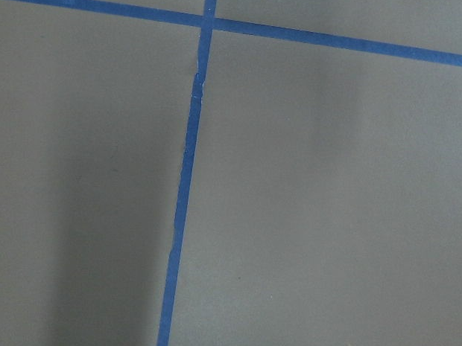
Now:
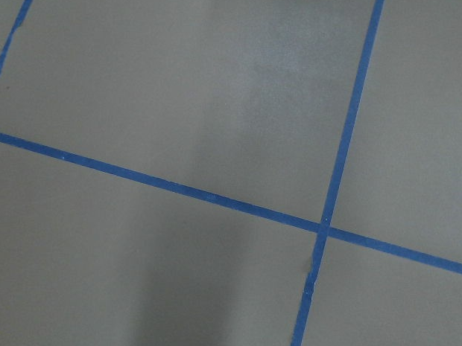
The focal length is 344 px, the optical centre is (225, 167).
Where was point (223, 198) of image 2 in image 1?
[84, 0]
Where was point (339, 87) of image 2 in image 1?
out of view
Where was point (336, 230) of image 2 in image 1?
[222, 20]
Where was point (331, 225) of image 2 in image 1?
[216, 15]
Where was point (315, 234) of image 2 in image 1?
[199, 28]
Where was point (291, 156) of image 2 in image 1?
out of view
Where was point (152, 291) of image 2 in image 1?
[19, 120]
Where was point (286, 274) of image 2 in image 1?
[170, 79]
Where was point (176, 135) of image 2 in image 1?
out of view
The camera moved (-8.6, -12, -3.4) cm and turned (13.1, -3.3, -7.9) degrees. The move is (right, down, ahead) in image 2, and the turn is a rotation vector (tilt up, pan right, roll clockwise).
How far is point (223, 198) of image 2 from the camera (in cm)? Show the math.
In image 1: (84, 0)
Lens distortion: small
With the camera's turn undone = (84, 0) rotated by (-13.1, 3.3, 7.9) degrees = (134, 77)
Shift in y = 77 - 198 = -121 px
Pixels from centre = 77 - 167 = -90 px
Depth = (focal length · move down - pixels from centre · move ahead) / shift = (344 · (-12) - (-90) · (-3.4)) / (-121) = (-4128 - 306) / (-121) = -4434 / (-121) = 36.6 cm
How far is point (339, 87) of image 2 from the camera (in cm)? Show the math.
In image 1: out of view, so can't triangulate
Depth ≈ 38.0 cm
